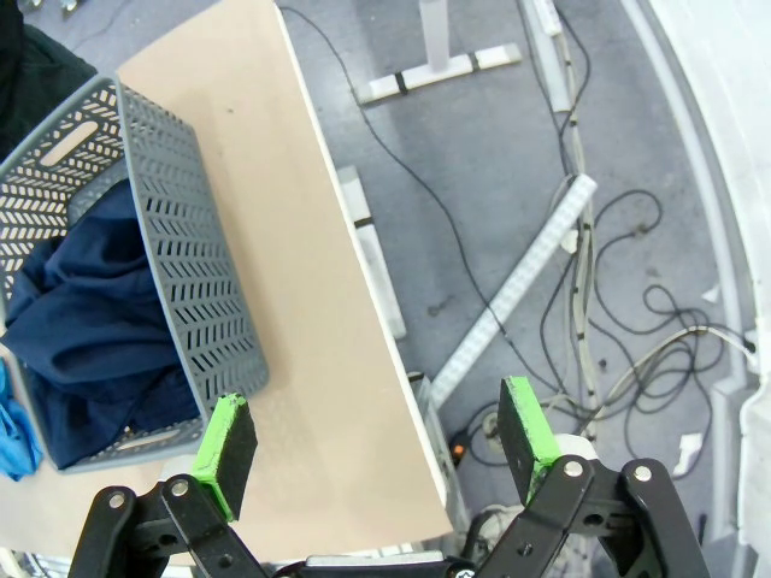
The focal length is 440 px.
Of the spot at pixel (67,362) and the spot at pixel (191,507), the spot at pixel (67,362) is lower.
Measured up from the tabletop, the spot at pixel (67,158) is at 65 mm.
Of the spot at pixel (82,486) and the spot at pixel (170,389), the spot at pixel (170,389) is higher.
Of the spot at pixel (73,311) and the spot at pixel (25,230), the spot at pixel (73,311) is higher.
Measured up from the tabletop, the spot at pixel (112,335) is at 116 mm.
